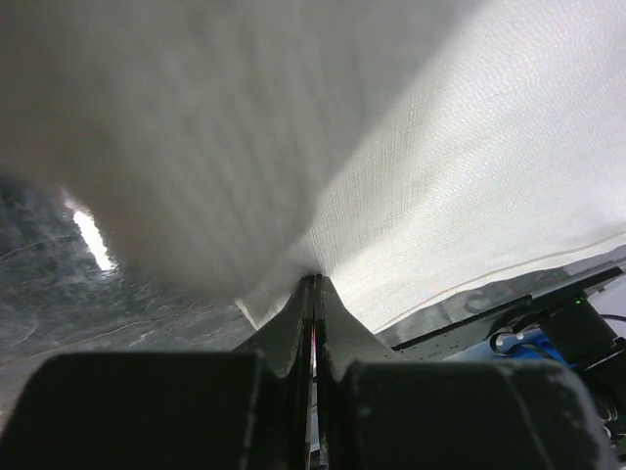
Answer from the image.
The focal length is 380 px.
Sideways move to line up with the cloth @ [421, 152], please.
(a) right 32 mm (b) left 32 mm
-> (a) right 32 mm
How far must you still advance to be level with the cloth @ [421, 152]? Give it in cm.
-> 1.0 cm
